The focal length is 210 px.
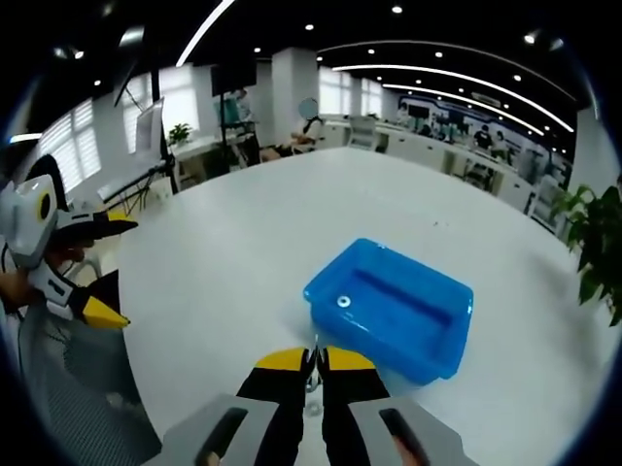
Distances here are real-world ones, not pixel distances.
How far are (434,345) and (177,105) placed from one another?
4676mm

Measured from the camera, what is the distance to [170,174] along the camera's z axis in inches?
26.34

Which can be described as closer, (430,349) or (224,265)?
(430,349)

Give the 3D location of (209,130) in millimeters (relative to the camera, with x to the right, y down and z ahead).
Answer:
(-2140, -2448, 3339)

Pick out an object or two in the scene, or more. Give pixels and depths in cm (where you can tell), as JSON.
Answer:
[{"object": "tweezers", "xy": [314, 383]}, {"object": "plant", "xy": [596, 243]}, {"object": "blue container", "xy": [389, 305], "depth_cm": 24.1}]

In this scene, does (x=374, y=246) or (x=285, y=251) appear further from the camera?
(x=285, y=251)

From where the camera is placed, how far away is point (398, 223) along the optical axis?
0.398 metres

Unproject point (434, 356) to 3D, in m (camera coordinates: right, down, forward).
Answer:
(0.137, 0.121, 0.179)

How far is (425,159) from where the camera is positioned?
208.1 cm

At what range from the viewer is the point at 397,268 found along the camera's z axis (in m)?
0.244

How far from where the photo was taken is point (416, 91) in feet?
12.559

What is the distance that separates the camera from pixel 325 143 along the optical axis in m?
2.948

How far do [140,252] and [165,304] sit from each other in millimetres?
192

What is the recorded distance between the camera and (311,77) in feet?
10.211

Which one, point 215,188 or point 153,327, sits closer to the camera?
point 153,327

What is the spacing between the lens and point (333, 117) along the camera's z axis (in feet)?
15.530

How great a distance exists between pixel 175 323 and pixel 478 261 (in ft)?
1.683

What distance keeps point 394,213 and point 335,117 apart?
18.339ft
